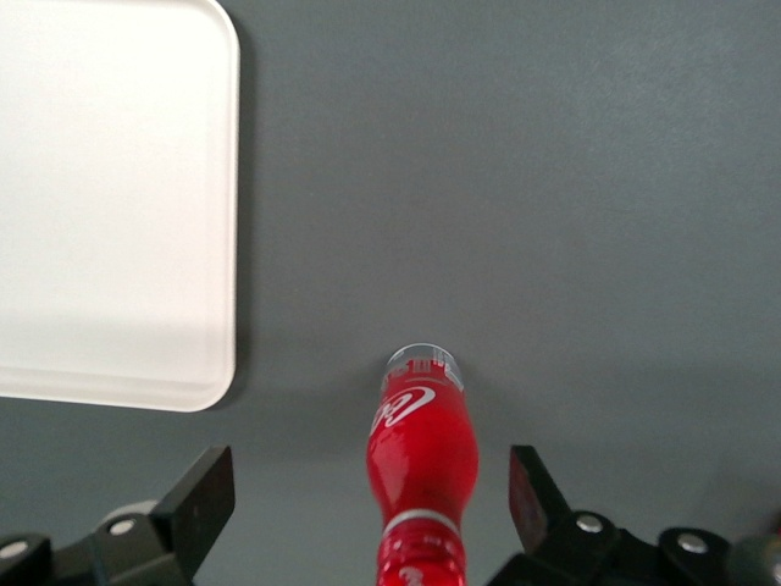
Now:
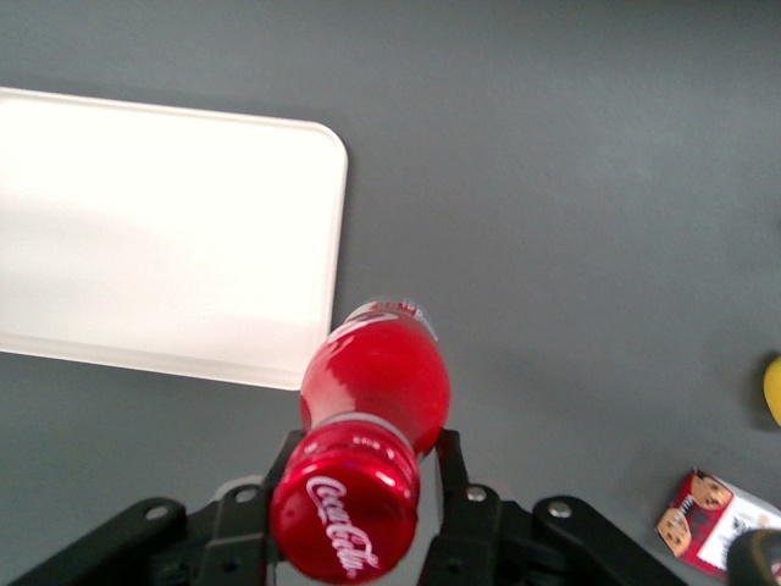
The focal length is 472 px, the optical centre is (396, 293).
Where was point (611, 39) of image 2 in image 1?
out of view
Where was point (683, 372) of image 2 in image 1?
out of view
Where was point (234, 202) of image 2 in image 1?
[71, 123]
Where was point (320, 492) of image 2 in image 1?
moved
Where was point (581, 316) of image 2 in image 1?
[620, 278]
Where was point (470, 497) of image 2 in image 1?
on the gripper
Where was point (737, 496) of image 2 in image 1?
out of view
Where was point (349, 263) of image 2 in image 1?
[257, 211]
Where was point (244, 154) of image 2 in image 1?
[77, 44]
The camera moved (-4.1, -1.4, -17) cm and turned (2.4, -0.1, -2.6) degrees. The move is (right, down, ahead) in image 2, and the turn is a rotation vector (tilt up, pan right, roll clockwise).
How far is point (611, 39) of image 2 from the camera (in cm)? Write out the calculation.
Same point in image 1: out of view, so can't triangulate
Depth by eye: about 44.6 cm
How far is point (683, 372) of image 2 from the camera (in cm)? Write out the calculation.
Same point in image 1: out of view, so can't triangulate
Depth by eye: about 48.0 cm
